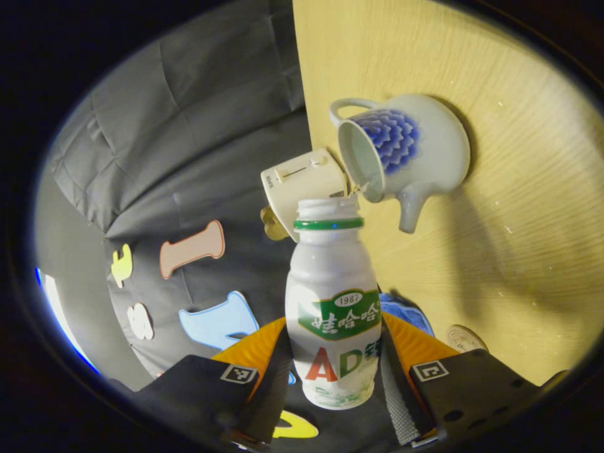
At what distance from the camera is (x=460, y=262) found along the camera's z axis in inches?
6.01

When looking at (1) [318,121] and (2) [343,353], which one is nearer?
(2) [343,353]

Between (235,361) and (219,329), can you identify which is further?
(219,329)

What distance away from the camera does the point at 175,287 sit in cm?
60.1

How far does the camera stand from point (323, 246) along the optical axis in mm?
95

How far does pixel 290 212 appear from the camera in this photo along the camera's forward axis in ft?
1.41

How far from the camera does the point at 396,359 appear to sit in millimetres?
71

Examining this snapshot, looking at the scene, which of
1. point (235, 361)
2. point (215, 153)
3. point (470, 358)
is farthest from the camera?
point (215, 153)

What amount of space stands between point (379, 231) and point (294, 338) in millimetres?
318

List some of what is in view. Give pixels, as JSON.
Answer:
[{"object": "round coaster", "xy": [465, 338]}, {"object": "open white teapot", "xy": [425, 151]}, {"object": "white water bottle", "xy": [333, 302]}]

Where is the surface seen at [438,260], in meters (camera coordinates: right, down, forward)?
(0.158, 0.045, 0.197)

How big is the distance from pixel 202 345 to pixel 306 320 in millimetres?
660

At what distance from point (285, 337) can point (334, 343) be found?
0.04 m

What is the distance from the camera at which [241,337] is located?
19.71 inches

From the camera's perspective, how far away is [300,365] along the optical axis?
98 millimetres

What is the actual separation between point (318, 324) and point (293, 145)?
773 mm

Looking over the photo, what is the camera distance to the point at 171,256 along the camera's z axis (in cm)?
66.3

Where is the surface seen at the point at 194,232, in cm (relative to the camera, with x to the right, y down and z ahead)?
(-40.7, 2.3, 68.9)
